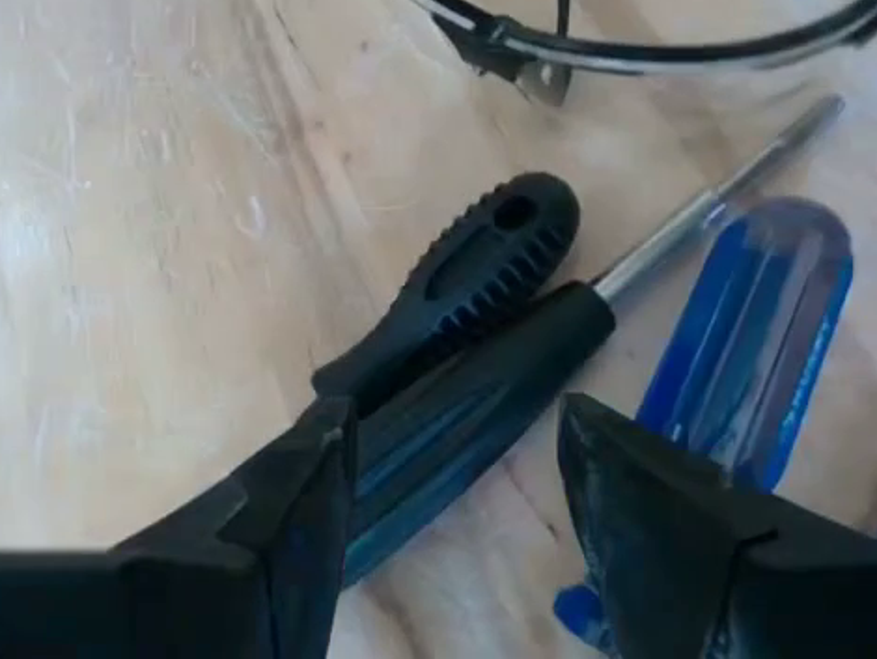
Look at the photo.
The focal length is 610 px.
If y counts upward from the bottom of the image, does min(y of the ribbed black handle seen at x=480, y=249, y of the black-and-blue screwdriver handle seen at x=443, y=426) equal the y of the ribbed black handle seen at x=480, y=249?
Answer: no
If you convert top-origin pixel y to y-up coordinates using y' = height - y, which has the larger y', the ribbed black handle seen at x=480, y=249 or the black-and-blue screwdriver handle seen at x=443, y=426?
Answer: the ribbed black handle
